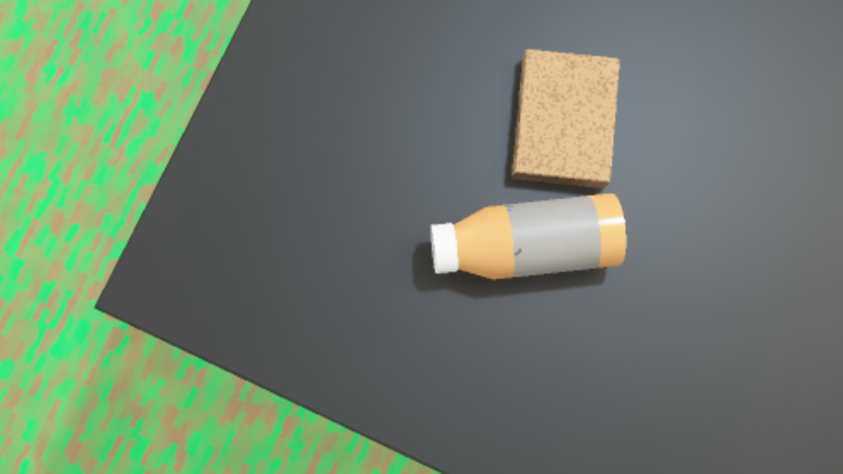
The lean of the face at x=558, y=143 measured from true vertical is 90°.
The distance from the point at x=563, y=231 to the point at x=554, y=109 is 3 inches.
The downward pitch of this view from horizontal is 80°.
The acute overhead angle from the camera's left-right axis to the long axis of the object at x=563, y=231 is 7°.
